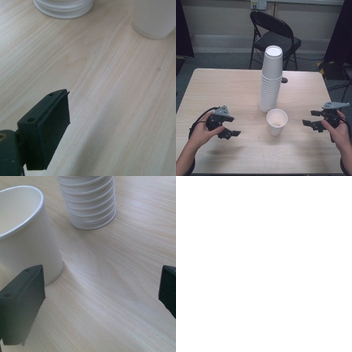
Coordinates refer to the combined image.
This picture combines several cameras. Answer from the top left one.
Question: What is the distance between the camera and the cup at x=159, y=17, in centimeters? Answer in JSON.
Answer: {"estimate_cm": 18.2}

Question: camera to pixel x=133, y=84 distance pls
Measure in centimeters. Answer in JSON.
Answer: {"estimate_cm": 18.5}

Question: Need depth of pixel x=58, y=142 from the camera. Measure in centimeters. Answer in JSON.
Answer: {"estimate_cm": 8.6}

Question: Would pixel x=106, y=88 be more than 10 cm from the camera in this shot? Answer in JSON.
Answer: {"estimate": true}

